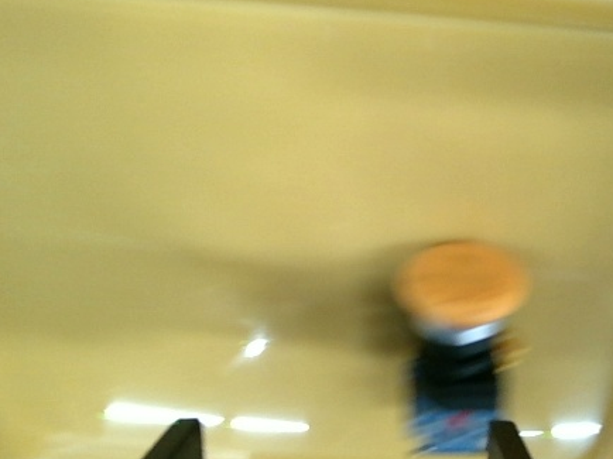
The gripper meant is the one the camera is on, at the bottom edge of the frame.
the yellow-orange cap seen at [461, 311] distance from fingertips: 2.1in
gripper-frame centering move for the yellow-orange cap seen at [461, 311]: 1.4in right; 1.4in up
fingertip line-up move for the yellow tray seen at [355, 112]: 0.0in right; 3.9in up
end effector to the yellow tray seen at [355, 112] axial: 0.8in
